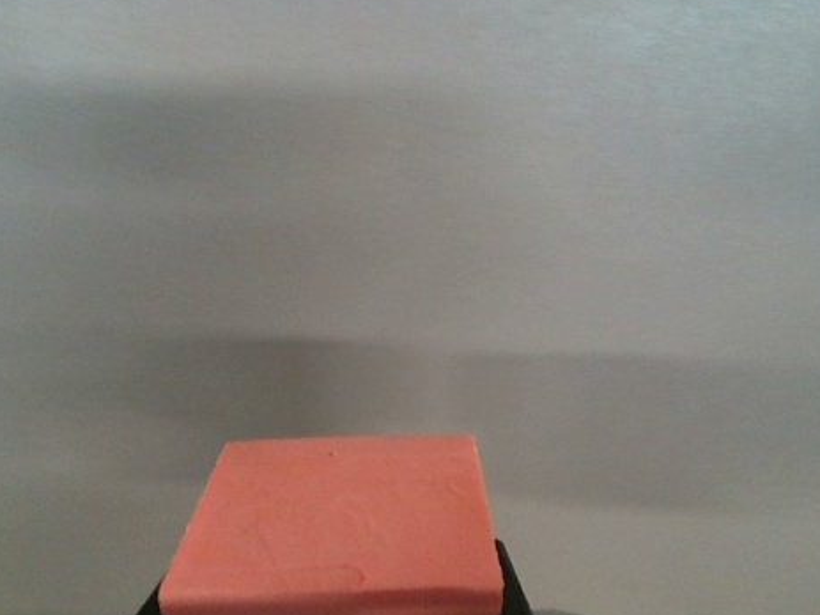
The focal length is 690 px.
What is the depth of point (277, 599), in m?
0.115
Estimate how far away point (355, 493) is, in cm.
14.4
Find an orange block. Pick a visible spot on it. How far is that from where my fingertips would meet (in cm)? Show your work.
Where the fingertips would meet: at (345, 566), depth ≈ 16.4 cm
Orange block: at (328, 598), depth ≈ 11.5 cm
Forward = object depth - fingertip depth = 11.5 - 16.4 = -4.9 cm
Right of the fingertips ≈ 0.0 cm
Down from the fingertips ≈ -1.2 cm
Total distance = √(forward² + right² + down²) = √((-4.9)² + 0.0² + (-1.2)²) = 5.0 cm
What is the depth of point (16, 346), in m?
0.273
